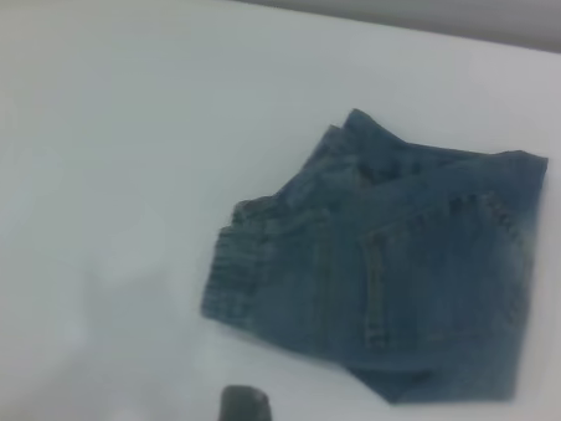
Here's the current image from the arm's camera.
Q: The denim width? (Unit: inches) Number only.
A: 10.4
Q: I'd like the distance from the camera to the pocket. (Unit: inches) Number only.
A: 24.1
